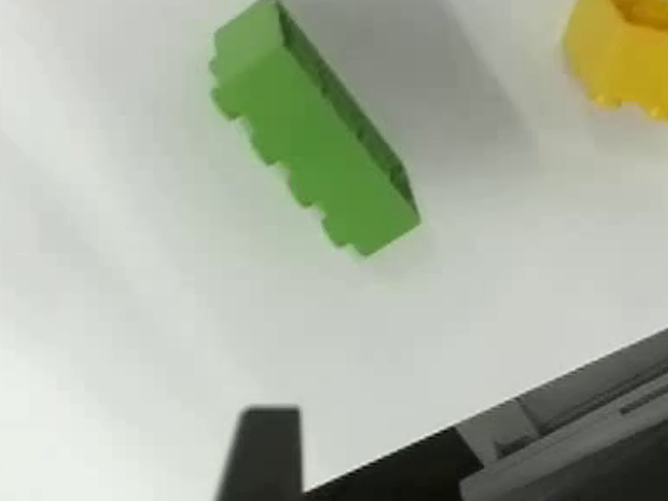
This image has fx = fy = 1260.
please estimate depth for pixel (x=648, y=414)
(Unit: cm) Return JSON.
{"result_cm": 116.6}
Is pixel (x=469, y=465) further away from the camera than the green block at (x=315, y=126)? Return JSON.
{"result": true}
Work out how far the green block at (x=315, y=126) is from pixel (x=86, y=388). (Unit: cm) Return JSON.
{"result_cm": 13.1}
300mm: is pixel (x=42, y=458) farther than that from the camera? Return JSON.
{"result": true}
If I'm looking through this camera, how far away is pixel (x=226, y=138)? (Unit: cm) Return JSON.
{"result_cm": 35.4}
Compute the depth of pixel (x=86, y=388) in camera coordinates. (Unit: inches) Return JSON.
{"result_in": 15.6}
